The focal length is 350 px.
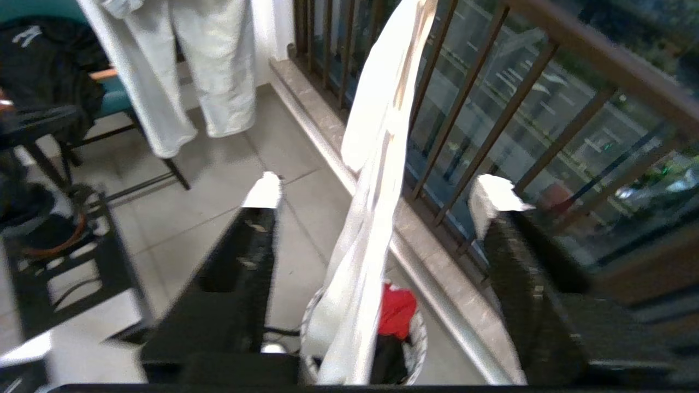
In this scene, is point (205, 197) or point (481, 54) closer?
point (481, 54)

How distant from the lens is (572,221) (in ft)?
2.516

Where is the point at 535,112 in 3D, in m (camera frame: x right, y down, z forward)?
(0.383, -0.178, 0.730)

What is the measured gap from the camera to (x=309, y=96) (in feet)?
5.041

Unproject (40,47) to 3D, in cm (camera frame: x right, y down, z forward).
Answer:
(-91.0, -43.9, 101.8)

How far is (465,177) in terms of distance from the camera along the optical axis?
991 millimetres

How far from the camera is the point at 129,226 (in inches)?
58.82

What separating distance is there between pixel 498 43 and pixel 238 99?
2.645 feet

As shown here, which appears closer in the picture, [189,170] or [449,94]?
[449,94]

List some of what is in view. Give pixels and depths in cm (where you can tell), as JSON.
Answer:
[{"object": "red cloth", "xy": [398, 310], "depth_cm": 104.7}, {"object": "laundry basket", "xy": [418, 335], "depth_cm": 102.0}, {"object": "garment", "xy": [377, 164]}]

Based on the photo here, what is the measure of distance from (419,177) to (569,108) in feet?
1.990

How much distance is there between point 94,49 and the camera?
1.100 metres

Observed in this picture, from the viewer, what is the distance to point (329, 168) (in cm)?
162.7

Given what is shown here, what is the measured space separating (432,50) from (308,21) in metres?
0.721

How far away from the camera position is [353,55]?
1266mm

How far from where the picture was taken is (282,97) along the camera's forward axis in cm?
177.1

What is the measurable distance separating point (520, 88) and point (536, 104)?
0.155ft

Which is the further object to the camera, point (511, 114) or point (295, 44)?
point (295, 44)
